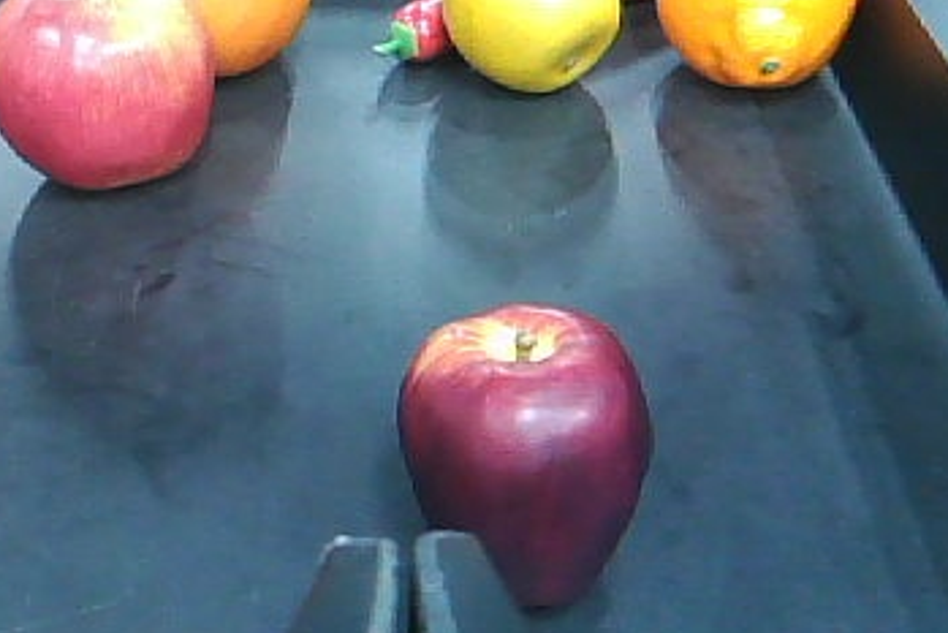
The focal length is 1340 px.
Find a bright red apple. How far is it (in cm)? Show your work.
Pixel: (522, 406)
Endpoints: (485, 310), (581, 596)
Span in the image = √((581 - 485)² + (596 - 310)²) = 302 px
Actual span ≈ 8.8 cm
Distance = focal length · actual span / span in the image = 1340 · 8.8 / 302 = 39.0 cm
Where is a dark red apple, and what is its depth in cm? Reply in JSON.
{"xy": [93, 47], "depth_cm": 53.5}
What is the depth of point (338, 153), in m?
0.622
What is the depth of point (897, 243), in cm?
53.5
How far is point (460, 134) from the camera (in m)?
0.639
